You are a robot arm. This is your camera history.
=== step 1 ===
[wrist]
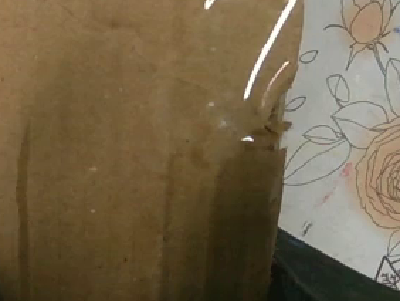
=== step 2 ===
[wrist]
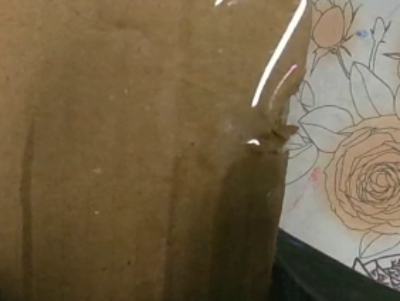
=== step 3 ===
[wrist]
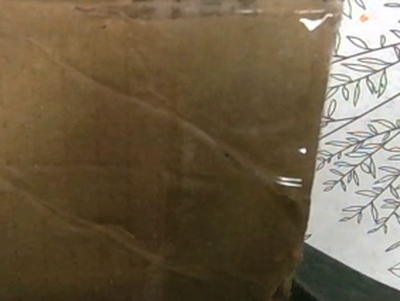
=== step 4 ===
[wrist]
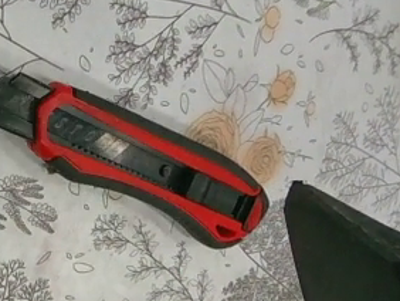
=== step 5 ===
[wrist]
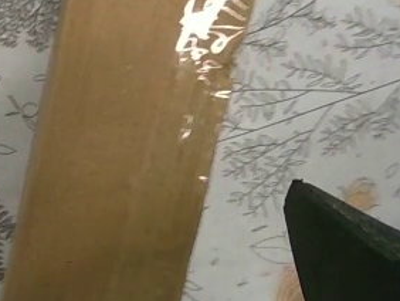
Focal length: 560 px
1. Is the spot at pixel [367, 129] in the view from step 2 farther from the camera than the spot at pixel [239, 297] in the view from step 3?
yep
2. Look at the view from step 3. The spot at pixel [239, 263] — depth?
0.081 m
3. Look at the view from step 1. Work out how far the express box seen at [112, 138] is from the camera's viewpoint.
0.083 m
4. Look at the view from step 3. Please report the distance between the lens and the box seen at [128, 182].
0.074 m
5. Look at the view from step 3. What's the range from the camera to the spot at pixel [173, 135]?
0.072 m
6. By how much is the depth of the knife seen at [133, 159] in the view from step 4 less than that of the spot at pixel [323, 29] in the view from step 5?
0.048 m
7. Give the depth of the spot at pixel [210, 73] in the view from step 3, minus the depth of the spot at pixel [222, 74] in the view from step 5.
-0.087 m
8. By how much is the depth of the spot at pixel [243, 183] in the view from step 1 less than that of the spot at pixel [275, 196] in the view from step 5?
0.187 m
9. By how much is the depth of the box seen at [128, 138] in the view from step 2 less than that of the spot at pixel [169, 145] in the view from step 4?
0.145 m
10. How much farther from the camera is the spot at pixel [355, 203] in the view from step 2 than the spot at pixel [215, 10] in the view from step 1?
0.114 m
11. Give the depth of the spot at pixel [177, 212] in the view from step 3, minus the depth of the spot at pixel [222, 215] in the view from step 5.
-0.192 m
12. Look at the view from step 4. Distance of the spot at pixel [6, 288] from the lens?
0.212 m
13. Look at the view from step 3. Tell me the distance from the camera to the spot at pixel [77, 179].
0.073 m
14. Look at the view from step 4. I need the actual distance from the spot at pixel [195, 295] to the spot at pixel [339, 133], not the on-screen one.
0.130 m
